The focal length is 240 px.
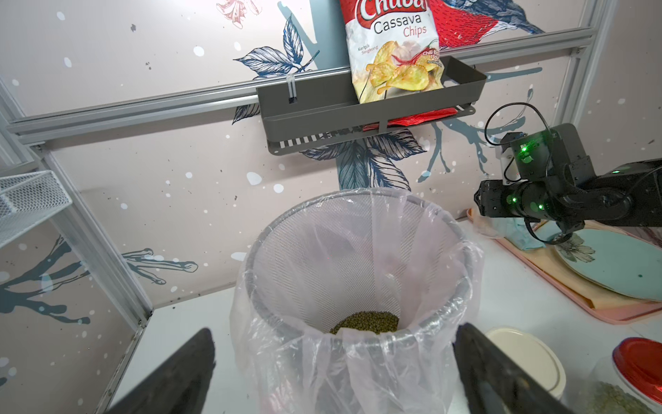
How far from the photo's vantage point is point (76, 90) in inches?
16.05

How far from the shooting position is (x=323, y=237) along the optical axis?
1.228ft

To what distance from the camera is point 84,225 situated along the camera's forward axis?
484 millimetres

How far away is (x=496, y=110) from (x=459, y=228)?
54.2cm

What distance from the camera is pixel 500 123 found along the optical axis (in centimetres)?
65.4

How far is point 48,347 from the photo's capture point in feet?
1.32

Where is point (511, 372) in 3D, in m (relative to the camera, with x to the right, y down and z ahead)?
(0.051, 0.044, 0.068)

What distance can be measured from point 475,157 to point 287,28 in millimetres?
584

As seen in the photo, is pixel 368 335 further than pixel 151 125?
No

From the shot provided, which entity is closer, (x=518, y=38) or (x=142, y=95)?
(x=142, y=95)

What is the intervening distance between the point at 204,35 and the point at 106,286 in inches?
21.46

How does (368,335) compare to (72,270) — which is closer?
(368,335)

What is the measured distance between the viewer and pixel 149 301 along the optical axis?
617mm

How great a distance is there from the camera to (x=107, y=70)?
40.9 cm

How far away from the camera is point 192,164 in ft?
1.69

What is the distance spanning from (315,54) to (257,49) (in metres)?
0.11

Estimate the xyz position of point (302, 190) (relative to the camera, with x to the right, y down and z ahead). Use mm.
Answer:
(-73, -40, 603)

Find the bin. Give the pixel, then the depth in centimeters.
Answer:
(271,229), 30.8 centimeters
